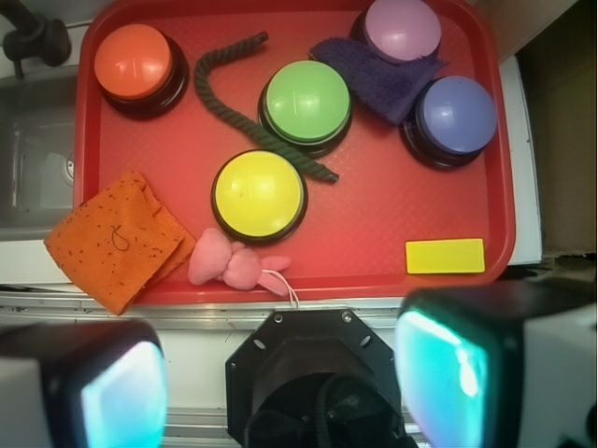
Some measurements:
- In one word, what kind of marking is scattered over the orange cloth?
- Specks
- distance camera the toy at x=228, y=265
Use a full sentence.
- Seen from the camera, the toy at x=228, y=265 lies at a depth of 25.4 cm.
- I'm trying to tell which is farther from the camera, the surface at x=248, y=161 or the surface at x=511, y=275. Use a full sentence.
- As for the surface at x=248, y=161 and the surface at x=511, y=275, the farther away is the surface at x=511, y=275.
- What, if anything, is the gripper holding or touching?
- The gripper isn't holding or touching any object.
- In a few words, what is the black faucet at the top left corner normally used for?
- Dispensing water
